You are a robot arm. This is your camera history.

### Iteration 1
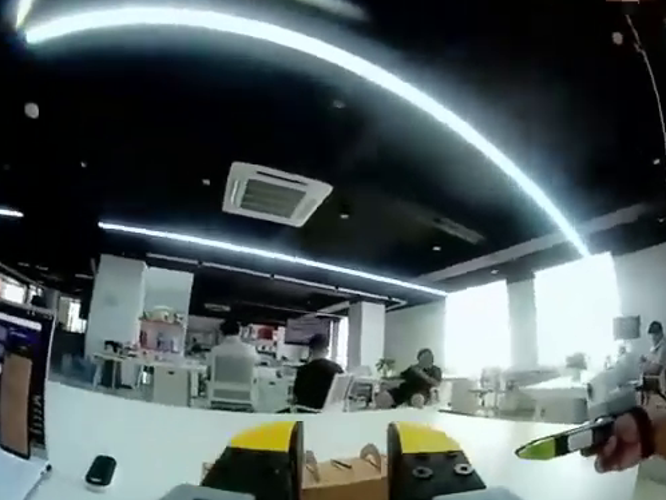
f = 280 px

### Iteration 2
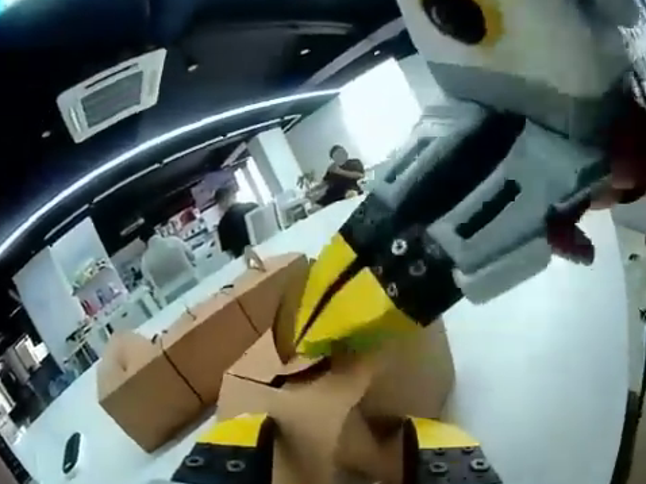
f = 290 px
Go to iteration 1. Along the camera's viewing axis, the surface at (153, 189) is 277cm out.
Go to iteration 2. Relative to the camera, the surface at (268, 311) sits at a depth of 31cm.
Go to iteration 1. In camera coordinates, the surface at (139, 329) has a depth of 315cm.
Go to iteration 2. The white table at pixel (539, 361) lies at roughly 14cm from the camera.
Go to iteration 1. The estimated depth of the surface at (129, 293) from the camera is 391cm.
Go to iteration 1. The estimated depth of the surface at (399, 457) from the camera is 7cm.
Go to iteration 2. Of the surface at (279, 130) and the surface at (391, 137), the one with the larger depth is the surface at (279, 130).
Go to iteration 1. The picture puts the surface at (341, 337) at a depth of 536cm.
